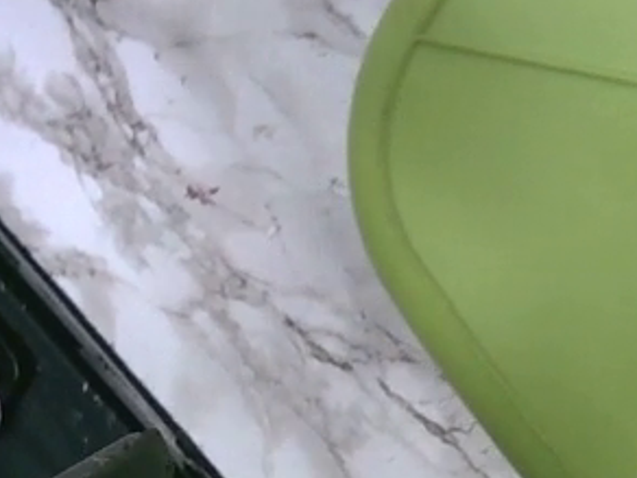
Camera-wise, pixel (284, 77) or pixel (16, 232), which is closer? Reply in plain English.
Of pixel (16, 232) and pixel (284, 77), the one nearer the lens is pixel (284, 77).
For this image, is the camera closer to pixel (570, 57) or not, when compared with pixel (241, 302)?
Yep.
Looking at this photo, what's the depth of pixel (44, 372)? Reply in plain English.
The depth of pixel (44, 372) is 367 mm.
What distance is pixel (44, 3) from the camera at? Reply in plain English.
Along the camera's viewing axis, pixel (44, 3) is 352 mm out.
